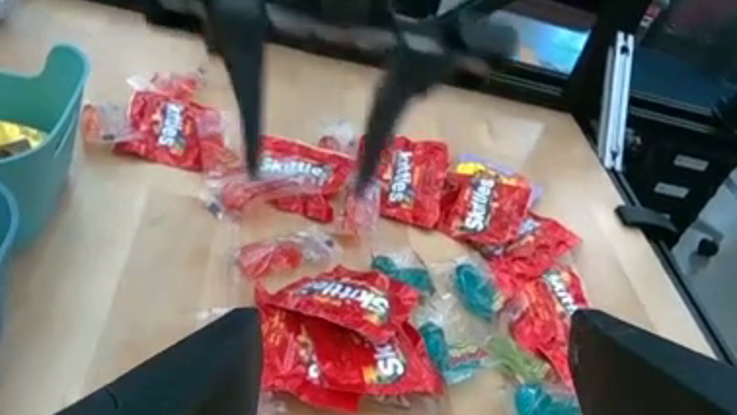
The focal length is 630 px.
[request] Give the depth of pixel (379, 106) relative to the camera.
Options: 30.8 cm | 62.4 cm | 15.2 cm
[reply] 30.8 cm
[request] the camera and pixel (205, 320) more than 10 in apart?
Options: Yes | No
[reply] Yes
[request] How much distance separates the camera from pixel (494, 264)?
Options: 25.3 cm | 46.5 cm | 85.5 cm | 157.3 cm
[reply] 46.5 cm
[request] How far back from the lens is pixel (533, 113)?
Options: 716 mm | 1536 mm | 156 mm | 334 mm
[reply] 716 mm
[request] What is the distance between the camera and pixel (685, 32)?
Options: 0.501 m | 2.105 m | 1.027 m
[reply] 2.105 m
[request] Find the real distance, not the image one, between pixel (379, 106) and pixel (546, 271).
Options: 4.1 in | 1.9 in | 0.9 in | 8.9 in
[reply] 8.9 in
